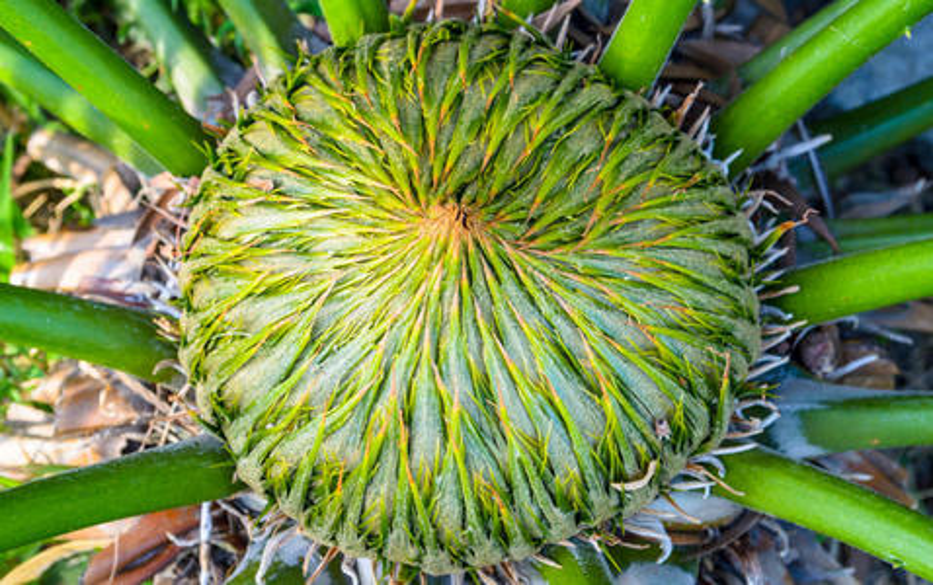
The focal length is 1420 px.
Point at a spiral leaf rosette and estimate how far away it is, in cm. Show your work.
Position in the image: (463, 299)
Edge pixels: (182, 268), (756, 330)
Span in pixels = sqrt((756 - 182)^2 + (330 - 268)^2) = 577 px
Physical span: about 27.0 cm
Distance = focal length * physical span / span in pixels = 1420 * 27.0 / 577 = 66.4 cm
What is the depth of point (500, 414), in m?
0.647
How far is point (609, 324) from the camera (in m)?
0.659
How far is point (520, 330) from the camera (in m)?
0.649
